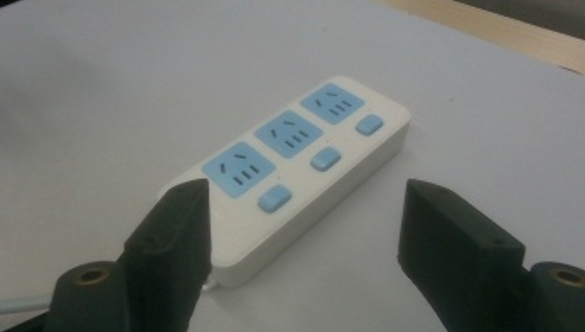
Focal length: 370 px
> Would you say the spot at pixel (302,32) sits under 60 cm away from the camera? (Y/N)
Y.
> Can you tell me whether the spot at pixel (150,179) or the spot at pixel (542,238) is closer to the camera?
The spot at pixel (542,238).
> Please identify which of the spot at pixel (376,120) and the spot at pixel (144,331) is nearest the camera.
The spot at pixel (144,331).
